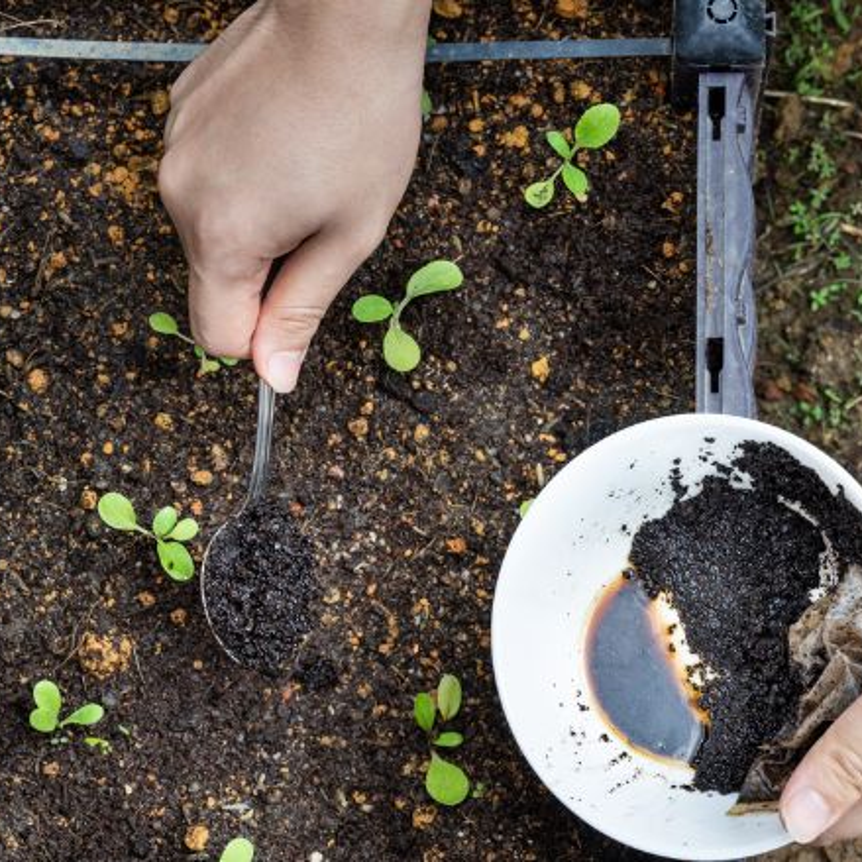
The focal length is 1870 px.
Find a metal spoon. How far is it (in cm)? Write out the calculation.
Pixel: (248, 499)
Edge pixels: (216, 645), (273, 389)
Apparent span = sqrt((273 - 216)**2 + (645 - 389)**2) = 262 px
Real span ~ 8.8 cm
Distance from the camera = focal length * real span / apparent span = 1870 * 8.8 / 262 = 62.8 cm
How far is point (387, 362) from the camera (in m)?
0.635
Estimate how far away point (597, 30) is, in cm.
65.0
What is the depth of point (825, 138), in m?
0.728
